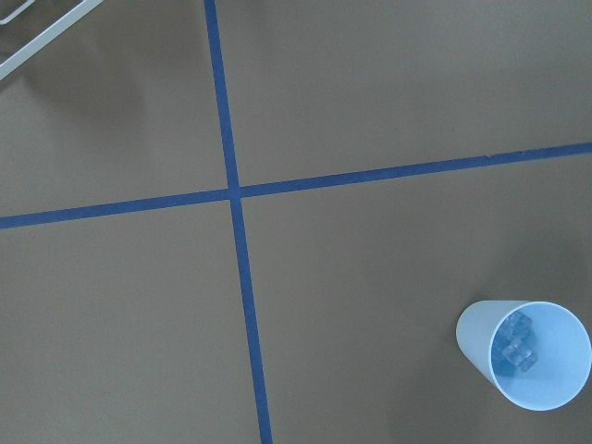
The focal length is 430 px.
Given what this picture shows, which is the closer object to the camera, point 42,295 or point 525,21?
point 42,295

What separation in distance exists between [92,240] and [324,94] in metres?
0.244

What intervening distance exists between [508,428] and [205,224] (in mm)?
329

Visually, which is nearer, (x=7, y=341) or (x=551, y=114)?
(x=7, y=341)

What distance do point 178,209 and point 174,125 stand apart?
0.075 m

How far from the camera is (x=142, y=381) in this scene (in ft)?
1.234

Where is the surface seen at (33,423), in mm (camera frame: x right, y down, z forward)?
(-228, 173, 371)

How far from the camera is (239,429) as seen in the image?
1.241ft

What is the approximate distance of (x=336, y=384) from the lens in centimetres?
38.3

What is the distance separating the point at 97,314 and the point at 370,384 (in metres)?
0.249

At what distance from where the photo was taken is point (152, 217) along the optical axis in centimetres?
38.1

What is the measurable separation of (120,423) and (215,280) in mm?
148

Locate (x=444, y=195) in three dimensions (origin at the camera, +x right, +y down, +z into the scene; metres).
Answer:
(0.135, -0.026, 0.392)

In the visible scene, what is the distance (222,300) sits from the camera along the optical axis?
1.250ft

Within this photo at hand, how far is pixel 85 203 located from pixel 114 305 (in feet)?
0.305

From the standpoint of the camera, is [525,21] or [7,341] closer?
[7,341]

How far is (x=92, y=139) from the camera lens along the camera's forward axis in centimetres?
38.1

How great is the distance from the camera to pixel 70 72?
0.382 metres

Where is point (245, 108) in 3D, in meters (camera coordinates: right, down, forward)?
(-0.046, -0.104, 0.387)

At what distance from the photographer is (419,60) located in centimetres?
39.5

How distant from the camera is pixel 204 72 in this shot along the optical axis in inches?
15.22
